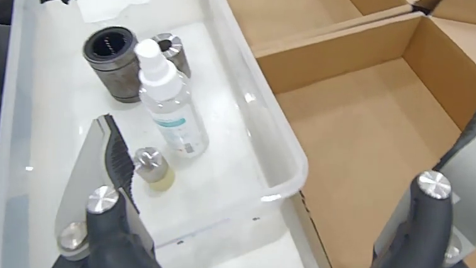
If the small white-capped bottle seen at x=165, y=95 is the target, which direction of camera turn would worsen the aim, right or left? Right.
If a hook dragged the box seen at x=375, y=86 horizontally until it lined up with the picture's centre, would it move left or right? Left.
